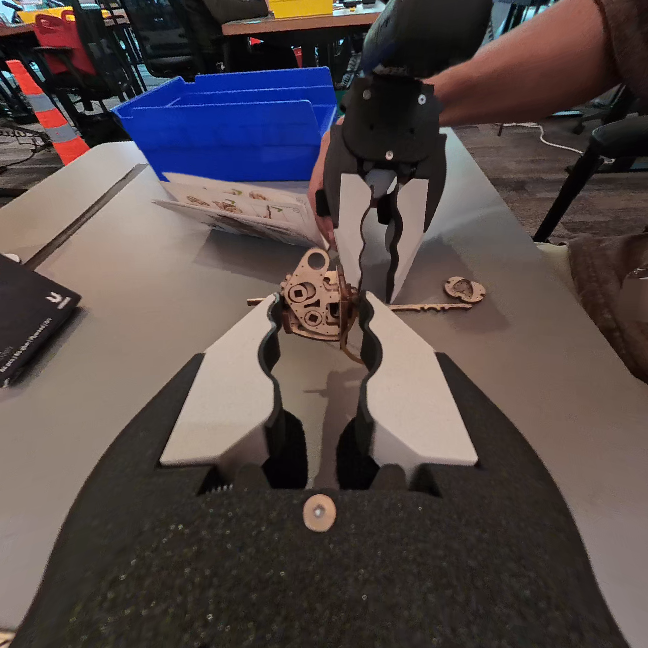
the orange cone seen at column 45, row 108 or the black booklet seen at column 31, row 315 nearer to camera the black booklet
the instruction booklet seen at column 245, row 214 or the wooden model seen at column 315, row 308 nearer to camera the wooden model
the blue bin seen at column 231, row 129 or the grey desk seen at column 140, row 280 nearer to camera the grey desk
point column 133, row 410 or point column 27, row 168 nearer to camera point column 133, row 410
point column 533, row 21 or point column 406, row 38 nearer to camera point column 406, row 38
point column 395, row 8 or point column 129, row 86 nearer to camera point column 395, row 8
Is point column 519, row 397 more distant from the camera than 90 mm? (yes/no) yes
